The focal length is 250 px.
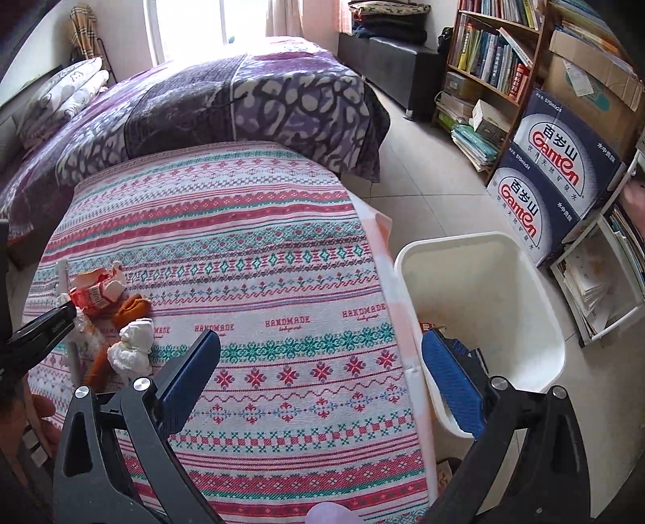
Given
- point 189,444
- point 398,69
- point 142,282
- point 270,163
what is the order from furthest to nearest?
point 398,69 → point 270,163 → point 142,282 → point 189,444

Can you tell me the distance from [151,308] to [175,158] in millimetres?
303

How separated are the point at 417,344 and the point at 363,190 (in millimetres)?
603

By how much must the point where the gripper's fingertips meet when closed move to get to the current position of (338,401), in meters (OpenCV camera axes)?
(0.012, 0.078, 0.056)

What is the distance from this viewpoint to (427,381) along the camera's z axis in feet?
0.636

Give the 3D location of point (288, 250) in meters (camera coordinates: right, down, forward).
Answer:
(-0.036, -0.014, 0.264)

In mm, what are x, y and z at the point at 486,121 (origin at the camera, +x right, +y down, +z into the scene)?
(598, -518, 649)

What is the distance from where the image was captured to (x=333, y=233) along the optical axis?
276 millimetres

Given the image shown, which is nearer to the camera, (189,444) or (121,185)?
(189,444)

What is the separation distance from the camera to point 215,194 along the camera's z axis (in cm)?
30.6

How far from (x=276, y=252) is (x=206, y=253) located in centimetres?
8.4

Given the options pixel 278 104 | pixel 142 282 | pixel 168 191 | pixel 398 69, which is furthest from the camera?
pixel 398 69

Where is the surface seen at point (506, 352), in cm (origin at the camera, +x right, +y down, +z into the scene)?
(30.8, 14.9, 31.2)

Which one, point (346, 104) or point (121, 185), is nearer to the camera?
point (121, 185)

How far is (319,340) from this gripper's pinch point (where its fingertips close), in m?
0.091

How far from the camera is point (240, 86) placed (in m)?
0.388

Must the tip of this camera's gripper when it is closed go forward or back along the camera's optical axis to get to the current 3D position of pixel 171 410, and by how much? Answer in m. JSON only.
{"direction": "back", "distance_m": 0.068}

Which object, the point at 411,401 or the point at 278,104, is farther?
the point at 278,104

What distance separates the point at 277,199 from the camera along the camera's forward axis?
30.6 centimetres

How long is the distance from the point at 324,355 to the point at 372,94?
550mm

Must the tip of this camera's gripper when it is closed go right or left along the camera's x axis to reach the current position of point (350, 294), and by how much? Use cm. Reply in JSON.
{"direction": "right", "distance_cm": 2.6}

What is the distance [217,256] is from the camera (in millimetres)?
261

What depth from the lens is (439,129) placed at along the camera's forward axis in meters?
1.034

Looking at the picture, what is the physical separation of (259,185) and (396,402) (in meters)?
0.303

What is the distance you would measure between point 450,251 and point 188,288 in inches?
12.40

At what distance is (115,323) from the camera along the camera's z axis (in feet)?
0.640

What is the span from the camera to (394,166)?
2.689ft
